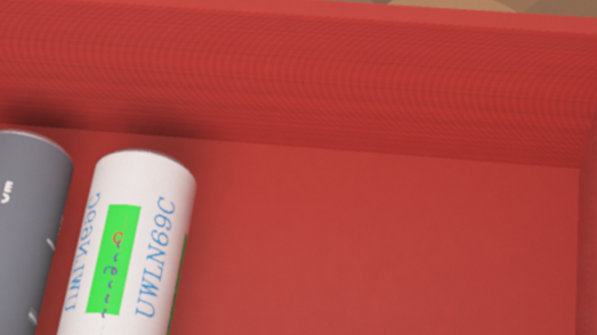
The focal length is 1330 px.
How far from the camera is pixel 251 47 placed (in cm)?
64.8

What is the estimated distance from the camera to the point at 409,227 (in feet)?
2.274

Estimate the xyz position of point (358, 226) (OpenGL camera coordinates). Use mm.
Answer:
(32, -31, -695)

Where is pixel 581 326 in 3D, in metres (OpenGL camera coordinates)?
(0.135, -0.076, -0.635)

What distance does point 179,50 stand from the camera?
2.158ft

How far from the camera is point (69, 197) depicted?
0.712 metres

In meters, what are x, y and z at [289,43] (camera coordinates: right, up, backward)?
(-0.004, 0.060, -0.642)

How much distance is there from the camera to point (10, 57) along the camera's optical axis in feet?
2.235

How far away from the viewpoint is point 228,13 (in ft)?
2.057

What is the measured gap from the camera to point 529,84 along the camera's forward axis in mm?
648

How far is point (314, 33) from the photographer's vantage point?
0.633 m

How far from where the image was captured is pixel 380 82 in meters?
0.661
